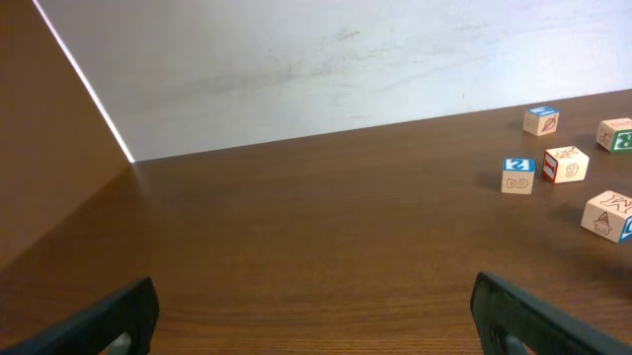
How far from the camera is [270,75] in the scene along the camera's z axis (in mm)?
589

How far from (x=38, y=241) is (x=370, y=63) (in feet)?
2.039

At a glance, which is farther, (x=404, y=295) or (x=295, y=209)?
(x=295, y=209)

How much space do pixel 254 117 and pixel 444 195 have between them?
40.0 centimetres

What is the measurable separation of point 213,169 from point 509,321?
0.585 m

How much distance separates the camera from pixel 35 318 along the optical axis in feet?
1.177

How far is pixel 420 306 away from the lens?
10.75 inches

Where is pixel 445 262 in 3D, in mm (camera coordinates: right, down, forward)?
(124, 81, 306)

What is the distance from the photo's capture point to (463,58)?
53.4 centimetres

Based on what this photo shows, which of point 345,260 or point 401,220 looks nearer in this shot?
point 345,260

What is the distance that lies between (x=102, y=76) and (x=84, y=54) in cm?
4.7

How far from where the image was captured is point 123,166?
2.336ft

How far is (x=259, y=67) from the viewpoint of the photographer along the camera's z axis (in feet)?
1.916

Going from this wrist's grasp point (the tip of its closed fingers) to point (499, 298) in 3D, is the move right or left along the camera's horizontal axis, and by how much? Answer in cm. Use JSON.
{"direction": "right", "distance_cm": 4.8}

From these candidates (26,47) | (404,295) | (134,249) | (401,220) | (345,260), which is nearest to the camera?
(404,295)

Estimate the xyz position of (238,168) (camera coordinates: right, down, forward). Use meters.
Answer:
(-0.142, -0.019, 0.583)

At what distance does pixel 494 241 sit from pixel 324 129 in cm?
39.0

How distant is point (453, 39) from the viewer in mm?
520

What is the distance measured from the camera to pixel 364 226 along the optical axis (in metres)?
0.377

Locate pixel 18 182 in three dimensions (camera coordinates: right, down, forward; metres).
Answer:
(-0.470, 0.007, 0.500)

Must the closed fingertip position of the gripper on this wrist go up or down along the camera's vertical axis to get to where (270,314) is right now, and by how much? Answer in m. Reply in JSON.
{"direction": "down", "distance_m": 0.093}

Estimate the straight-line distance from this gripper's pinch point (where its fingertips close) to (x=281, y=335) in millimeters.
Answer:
210

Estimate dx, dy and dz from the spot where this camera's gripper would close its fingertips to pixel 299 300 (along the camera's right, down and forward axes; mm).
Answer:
(-15, 83, 210)

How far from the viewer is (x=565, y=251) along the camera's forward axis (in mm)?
288

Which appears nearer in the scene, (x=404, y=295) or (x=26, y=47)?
(x=404, y=295)

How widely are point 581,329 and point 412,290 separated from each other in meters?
0.237

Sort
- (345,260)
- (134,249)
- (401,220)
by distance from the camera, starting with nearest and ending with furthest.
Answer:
(345,260)
(401,220)
(134,249)
